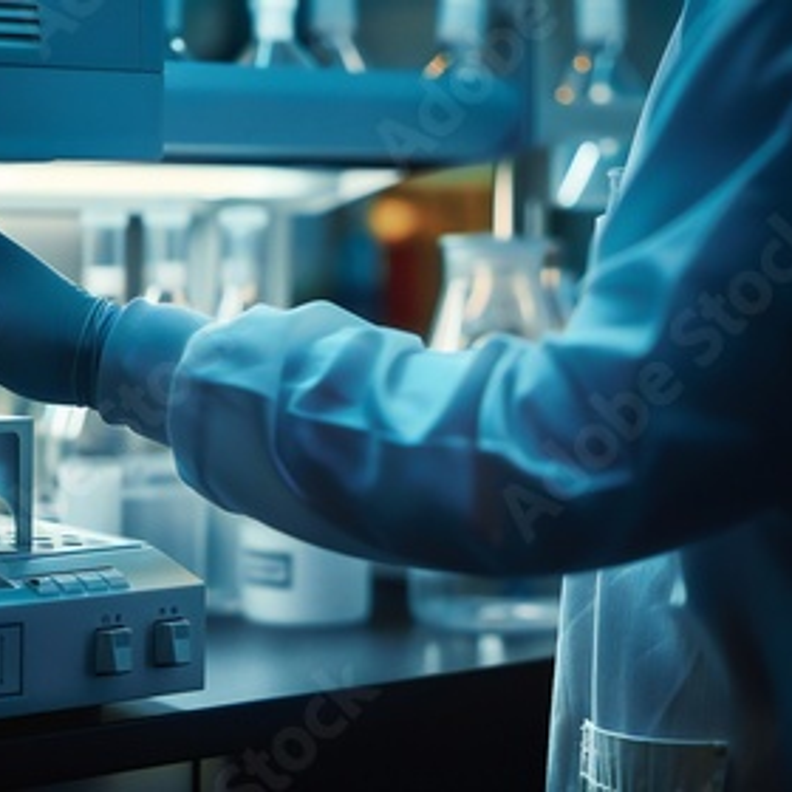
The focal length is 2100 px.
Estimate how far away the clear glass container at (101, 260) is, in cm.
230.5
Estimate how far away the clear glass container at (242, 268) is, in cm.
239.8
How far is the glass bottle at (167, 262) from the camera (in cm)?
235.7
